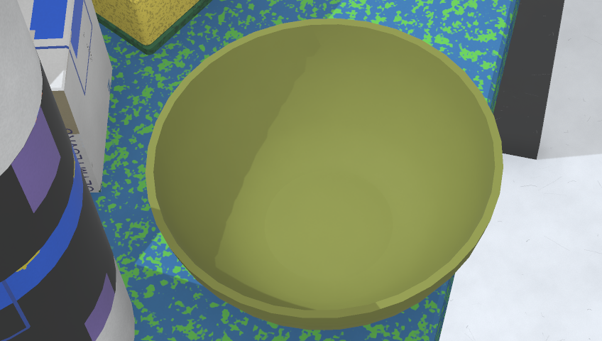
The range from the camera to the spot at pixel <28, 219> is 14.6 inches.
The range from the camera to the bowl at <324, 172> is 20.5 inches.
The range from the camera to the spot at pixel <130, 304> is 19.3 inches.
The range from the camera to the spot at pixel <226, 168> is 20.2 inches.
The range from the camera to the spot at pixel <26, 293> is 15.4 inches.
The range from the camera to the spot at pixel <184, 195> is 19.4 inches.
